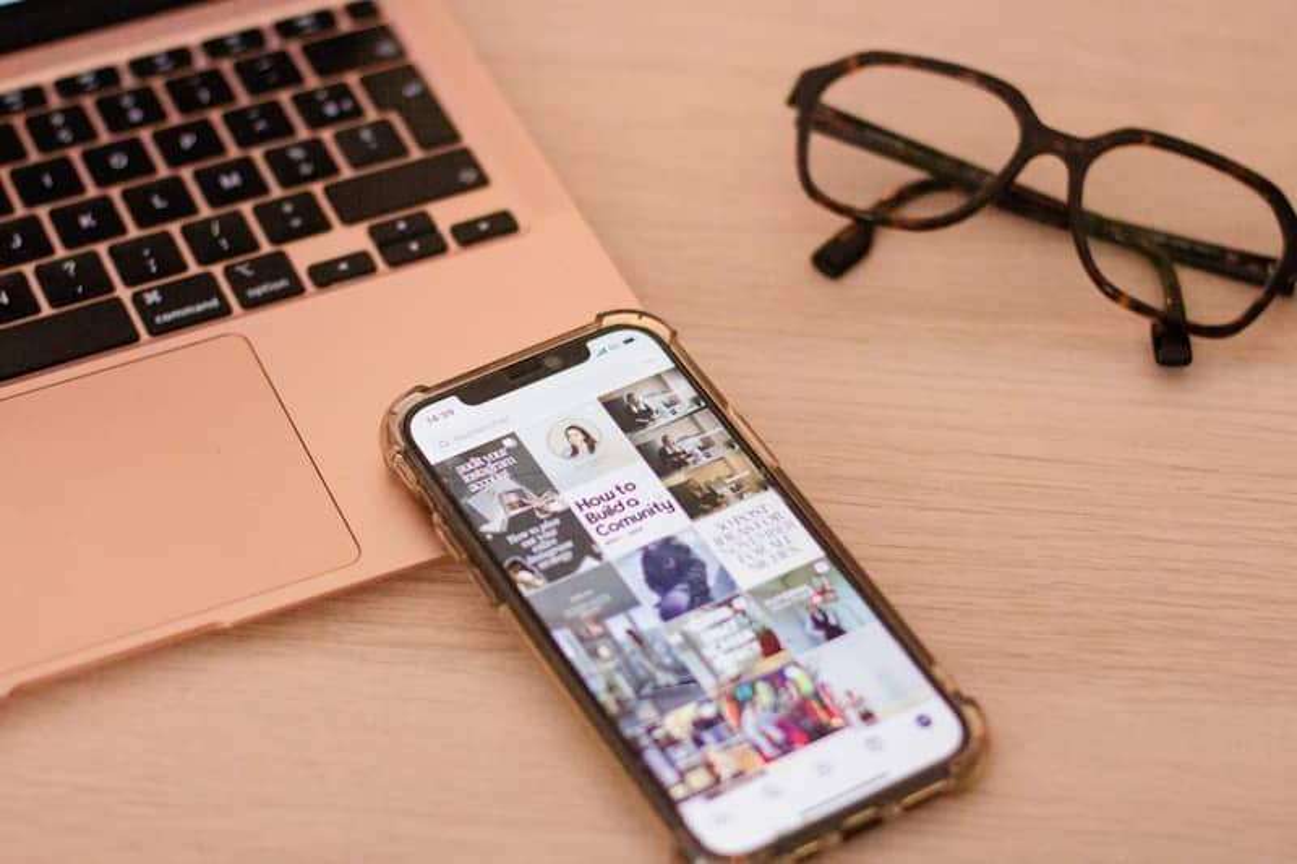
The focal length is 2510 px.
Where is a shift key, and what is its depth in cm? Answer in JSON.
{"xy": [406, 185], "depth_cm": 58.5}
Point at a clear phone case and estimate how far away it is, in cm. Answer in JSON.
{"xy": [576, 689], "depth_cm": 49.5}
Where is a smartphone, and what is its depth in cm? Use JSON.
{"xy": [684, 594], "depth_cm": 50.8}
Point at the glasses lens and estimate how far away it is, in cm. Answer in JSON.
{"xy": [907, 138], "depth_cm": 61.8}
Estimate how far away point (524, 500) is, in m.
0.52
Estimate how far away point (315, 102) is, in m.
0.60
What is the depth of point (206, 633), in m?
0.52
